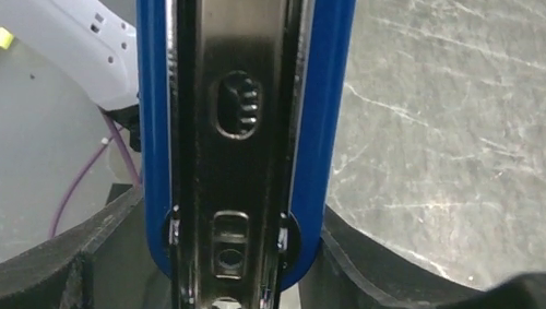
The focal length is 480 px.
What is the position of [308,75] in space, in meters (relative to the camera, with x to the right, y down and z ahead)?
(0.006, -0.014, 0.083)

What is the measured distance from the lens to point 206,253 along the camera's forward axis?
0.10 metres

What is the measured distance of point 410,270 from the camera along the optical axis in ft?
0.28

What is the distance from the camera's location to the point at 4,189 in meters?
0.58

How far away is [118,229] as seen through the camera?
0.349 ft

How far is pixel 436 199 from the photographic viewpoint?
1.488 ft

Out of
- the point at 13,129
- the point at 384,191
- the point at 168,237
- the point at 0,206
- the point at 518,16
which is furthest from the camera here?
the point at 13,129

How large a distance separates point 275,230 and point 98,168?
509 mm

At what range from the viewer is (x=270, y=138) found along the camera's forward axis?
0.09 meters

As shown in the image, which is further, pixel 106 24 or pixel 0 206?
pixel 0 206

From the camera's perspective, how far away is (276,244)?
98 mm

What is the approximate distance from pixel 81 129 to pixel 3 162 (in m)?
0.12

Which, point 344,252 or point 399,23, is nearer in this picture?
point 344,252

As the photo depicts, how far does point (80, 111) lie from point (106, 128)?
57mm

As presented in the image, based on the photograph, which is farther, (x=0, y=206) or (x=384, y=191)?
(x=0, y=206)

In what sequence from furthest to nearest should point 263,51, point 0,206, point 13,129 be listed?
point 13,129 > point 0,206 > point 263,51

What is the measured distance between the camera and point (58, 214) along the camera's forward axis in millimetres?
543

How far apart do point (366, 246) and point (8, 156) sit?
2.077 feet

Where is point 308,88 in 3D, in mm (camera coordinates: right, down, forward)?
(6, -12, 85)

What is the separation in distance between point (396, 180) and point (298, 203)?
39.1 cm

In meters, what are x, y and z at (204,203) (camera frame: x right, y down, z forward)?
(-0.013, 0.009, 0.092)

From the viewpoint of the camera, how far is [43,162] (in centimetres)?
58.7

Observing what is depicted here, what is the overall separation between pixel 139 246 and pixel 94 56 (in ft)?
0.90
